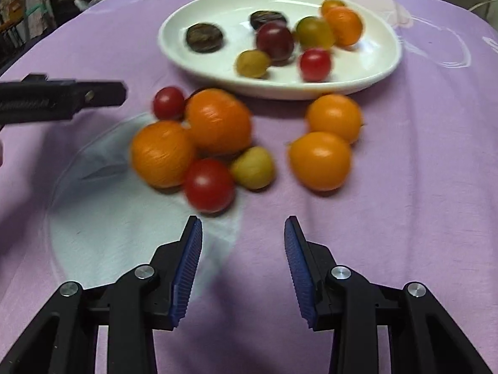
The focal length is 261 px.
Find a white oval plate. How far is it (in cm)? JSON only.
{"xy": [369, 67], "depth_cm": 22.4}
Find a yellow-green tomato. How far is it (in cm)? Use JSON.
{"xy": [252, 167], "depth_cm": 14.9}
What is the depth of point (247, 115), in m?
0.151
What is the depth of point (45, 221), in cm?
15.3
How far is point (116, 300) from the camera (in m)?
0.061
